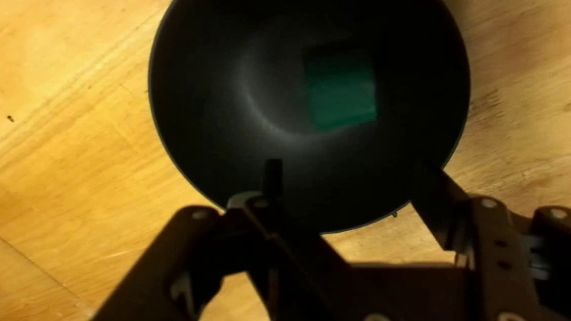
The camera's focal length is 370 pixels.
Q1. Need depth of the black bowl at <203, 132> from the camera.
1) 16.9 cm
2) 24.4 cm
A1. 2

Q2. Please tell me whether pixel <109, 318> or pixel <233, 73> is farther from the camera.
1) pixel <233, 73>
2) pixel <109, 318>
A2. 1

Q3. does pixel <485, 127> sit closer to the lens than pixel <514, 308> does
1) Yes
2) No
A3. 2

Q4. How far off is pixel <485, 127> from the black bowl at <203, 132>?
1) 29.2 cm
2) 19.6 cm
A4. 2

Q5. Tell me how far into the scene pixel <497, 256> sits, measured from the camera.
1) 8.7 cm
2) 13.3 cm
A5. 1

